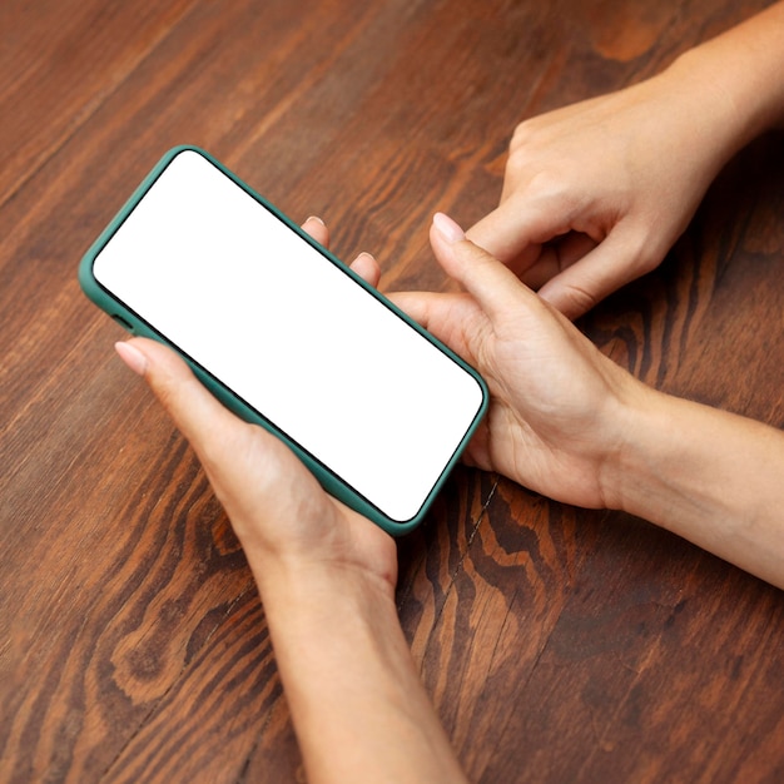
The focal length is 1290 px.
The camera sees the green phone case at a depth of 0.437 m.
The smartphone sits 0.447 m from the camera.
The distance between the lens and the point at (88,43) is 0.567 m.
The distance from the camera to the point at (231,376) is 0.440 m.
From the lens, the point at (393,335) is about 0.457 m away.
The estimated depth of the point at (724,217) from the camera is 0.531 m.
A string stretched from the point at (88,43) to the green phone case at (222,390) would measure 0.214 m.
